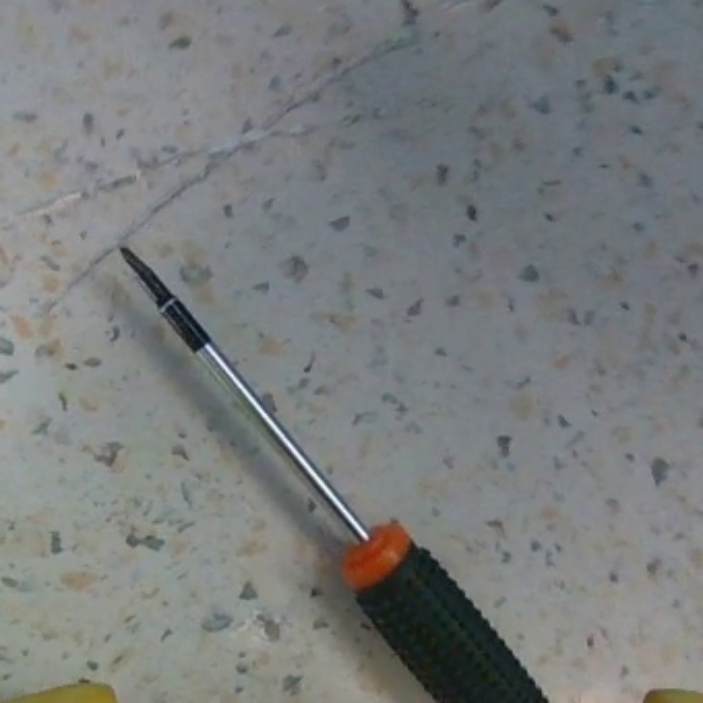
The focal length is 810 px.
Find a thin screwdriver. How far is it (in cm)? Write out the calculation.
Position in the image: (433, 625)
Opposite edges: (365, 612), (433, 558)
Apparent size = sqrt((433 - 365)^2 + (612 - 558)^2) = 87 px
Physical size ≈ 1.2 cm
Distance = focal length * physical size / apparent size = 810 * 1.2 / 87 = 11.2 cm
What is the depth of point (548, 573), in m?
0.127
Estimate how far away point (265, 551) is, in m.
0.116
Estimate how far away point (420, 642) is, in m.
0.111
